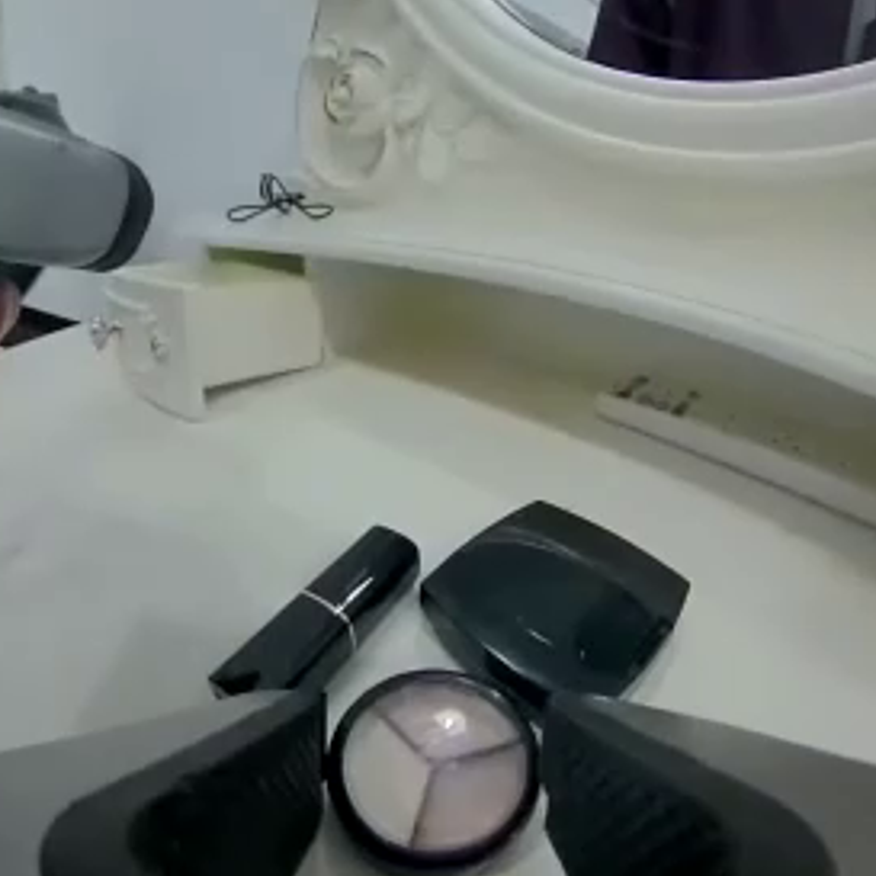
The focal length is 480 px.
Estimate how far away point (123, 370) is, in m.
0.290
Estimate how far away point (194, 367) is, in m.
0.253
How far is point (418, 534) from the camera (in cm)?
19.3
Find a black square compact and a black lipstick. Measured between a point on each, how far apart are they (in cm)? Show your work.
Black square compact: at (553, 595), depth ~ 14.1 cm
Black lipstick: at (316, 611), depth ~ 13.3 cm
Gap across the image ~ 7.0 cm
Depth gap = 14.1 - 13.3 = 0.8 cm
Distance = sqrt(gap across the image**2 + depth gap**2) = sqrt(7.0**2 + 0.8**2) = 7.0 cm
